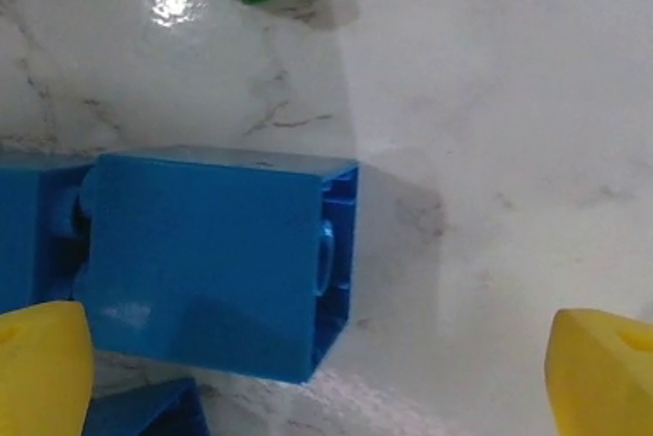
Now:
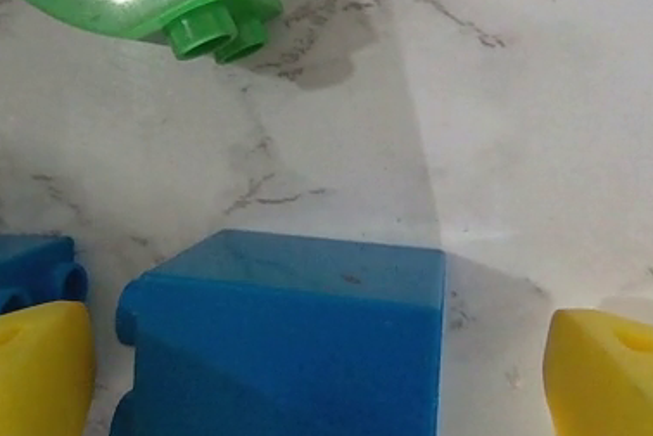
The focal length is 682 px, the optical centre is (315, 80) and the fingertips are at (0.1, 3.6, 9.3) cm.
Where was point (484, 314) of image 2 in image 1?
[462, 223]
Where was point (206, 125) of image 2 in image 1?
[232, 59]
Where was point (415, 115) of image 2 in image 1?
[409, 53]
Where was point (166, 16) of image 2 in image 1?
out of view
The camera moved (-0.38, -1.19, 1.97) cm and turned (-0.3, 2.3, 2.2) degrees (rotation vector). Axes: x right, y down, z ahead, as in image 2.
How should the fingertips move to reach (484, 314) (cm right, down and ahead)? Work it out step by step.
In image 1: (462, 223)
Lens distortion: small
Without the rotation = (462, 223) rotated by (0.3, -2.3, -2.2) degrees = (439, 213)
Shift in y = 213 - 314 = -101 px
Pixels from centre = 213 - 80 = 133 px
Depth = (focal length × move down - pixels from centre × move ahead) / shift = (682 × (-1.19) - 133 × 1.97) / (-101) = (-811.58 - 262.01) / (-101) = -1073.59 / (-101) = 10.6 cm
Right of the camera = (x - centre x) × depth / focal length = (484 - 315) × 10.6 / 682 = 2.6 cm
Down from the camera = (y - centre y) × depth / focal length = (314 - 80) × 10.6 / 682 = 3.6 cm
From the fingertips = (right, down, depth) - fingertips = (2.6, 3.6, 10.6) - (0.1, 3.6, 9.3) = (2.5, 0.0, 1.3) cm
If I closed now, would that point be between the fingertips? maybe
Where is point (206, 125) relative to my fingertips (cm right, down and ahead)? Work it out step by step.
In image 1: (232, 59)
Lens distortion: small
Without the rotation = (232, 59) rotated by (0.3, -2.3, -2.2) degrees = (203, 59)
Shift in y = 59 - 125 = -66 px
Pixels from centre = 59 - 80 = -21 px
Depth = (focal length × move down - pixels from centre × move ahead) / shift = (682 × (-1.19) - (-21) × 1.97) / (-66) = (-811.58 - (-41.37)) / (-66) = -770.21 / (-66) = 11.7 cm
Right of the camera = (x - centre x) × depth / focal length = (206 - 315) × 11.7 / 682 = -1.9 cm
Down from the camera = (y - centre y) × depth / focal length = (125 - 80) × 11.7 / 682 = 0.8 cm
From the fingertips = (right, down, depth) - fingertips = (-1.9, 0.8, 11.7) - (0.1, 3.6, 9.3) = (-2.0, -2.8, 2.4) cm
If I closed now, would that point be between the fingertips? no
